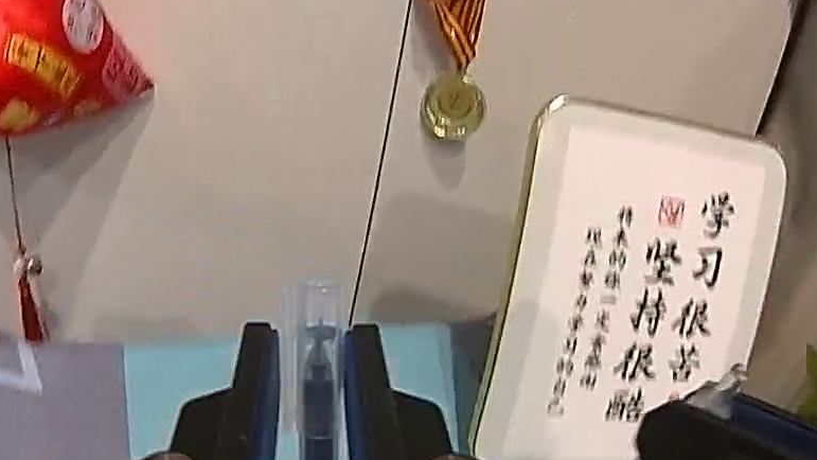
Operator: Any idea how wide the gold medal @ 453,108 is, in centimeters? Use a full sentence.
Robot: A gripper closing on the gold medal @ 453,108 needs an opening of about 6.7 cm.
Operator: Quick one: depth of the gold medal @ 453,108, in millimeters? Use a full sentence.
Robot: The camera sees the gold medal @ 453,108 at a depth of 624 mm.
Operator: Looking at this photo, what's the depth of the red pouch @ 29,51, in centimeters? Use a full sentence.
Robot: Looking through the camera, the red pouch @ 29,51 is about 40.2 cm away.
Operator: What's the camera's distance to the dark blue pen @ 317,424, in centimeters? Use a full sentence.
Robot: In this image, the depth of the dark blue pen @ 317,424 is roughly 11.6 cm.
